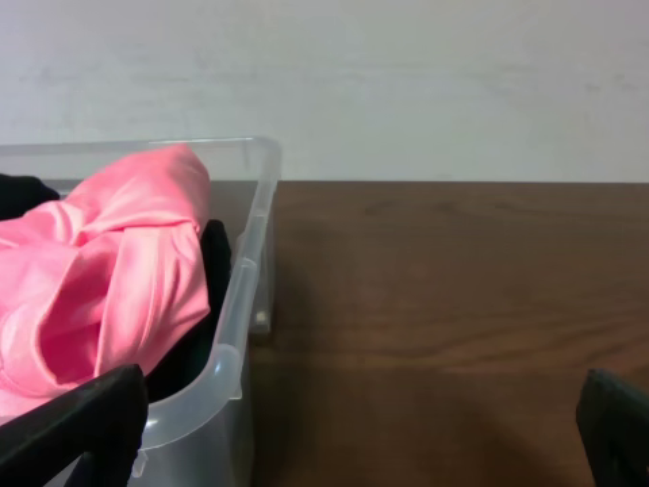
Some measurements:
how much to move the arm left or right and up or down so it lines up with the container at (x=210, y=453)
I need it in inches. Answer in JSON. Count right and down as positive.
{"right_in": -2.5, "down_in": 3.3}
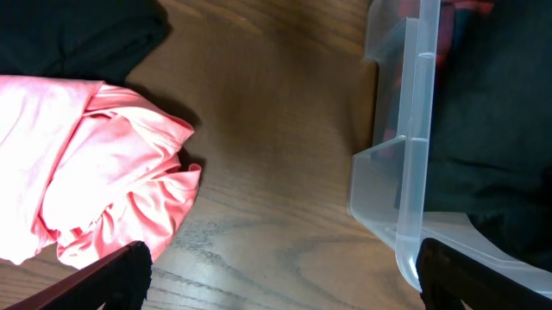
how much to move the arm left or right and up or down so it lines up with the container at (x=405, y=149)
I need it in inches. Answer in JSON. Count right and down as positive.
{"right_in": 2.9, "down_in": -0.2}
